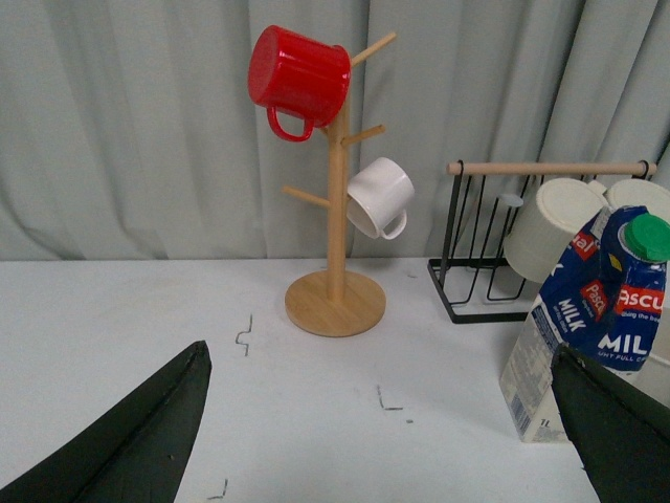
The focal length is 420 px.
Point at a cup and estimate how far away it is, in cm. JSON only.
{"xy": [298, 78], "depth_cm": 34.2}
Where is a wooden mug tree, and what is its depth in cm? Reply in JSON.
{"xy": [336, 301], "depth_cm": 51.7}
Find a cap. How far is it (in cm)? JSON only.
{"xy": [647, 231], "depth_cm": 27.1}
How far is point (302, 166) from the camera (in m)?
0.522
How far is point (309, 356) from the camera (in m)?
0.459
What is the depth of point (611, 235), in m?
0.296
